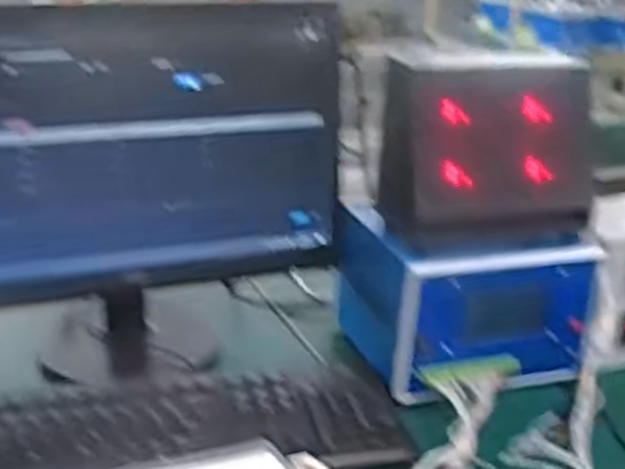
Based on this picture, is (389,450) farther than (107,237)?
No

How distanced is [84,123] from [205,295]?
0.996 feet

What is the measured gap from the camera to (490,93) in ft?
2.627

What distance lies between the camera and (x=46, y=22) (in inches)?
30.42

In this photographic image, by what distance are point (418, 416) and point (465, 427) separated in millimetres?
50

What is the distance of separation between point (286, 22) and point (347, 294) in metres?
0.287

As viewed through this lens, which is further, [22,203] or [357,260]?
[357,260]

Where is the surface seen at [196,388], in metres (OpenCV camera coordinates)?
(-0.104, 0.138, 0.800)

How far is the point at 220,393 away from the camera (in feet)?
2.609

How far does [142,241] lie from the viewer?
0.843 meters

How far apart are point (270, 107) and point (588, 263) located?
339 millimetres

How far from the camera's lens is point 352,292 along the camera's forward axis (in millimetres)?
932

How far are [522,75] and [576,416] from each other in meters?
0.307

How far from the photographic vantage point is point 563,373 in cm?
86.1

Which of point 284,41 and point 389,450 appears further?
point 284,41

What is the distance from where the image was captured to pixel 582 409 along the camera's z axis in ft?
2.531

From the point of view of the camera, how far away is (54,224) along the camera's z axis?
0.816m

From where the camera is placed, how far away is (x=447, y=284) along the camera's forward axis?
2.633 ft

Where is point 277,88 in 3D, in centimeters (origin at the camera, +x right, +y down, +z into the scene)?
(-3.4, -14.3, 86.8)

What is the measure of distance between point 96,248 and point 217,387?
17.3cm

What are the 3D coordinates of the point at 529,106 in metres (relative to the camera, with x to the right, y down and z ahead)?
(0.199, -0.118, 0.818)
